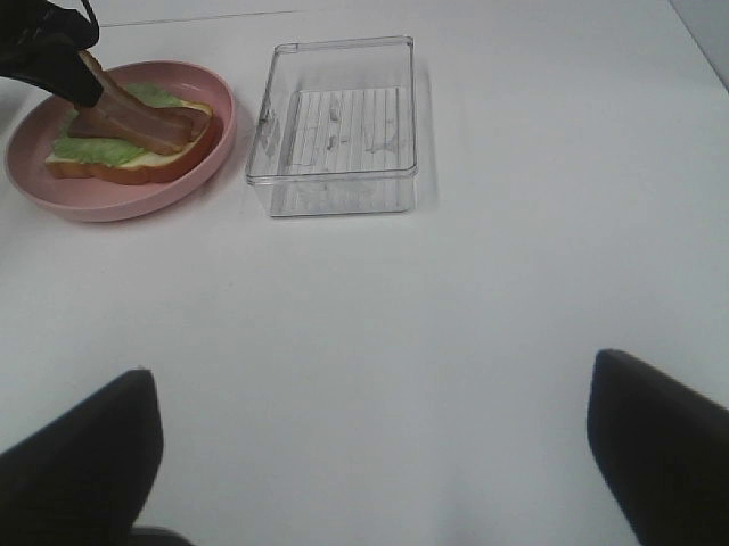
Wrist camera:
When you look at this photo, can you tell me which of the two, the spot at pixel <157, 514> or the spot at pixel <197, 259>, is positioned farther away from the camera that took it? the spot at pixel <197, 259>
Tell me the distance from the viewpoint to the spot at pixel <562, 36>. 0.588 meters
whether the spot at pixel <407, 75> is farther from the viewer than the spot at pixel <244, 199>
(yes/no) yes
